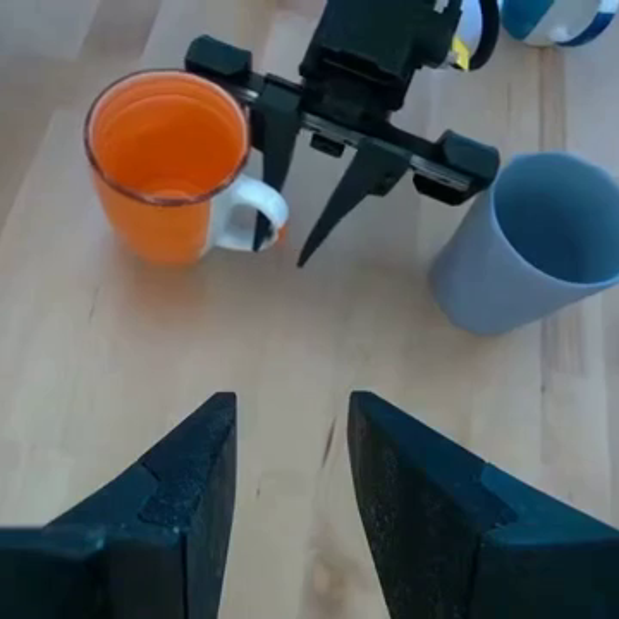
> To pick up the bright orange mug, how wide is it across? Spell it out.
nine centimetres
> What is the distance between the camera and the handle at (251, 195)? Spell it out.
thirty-one centimetres
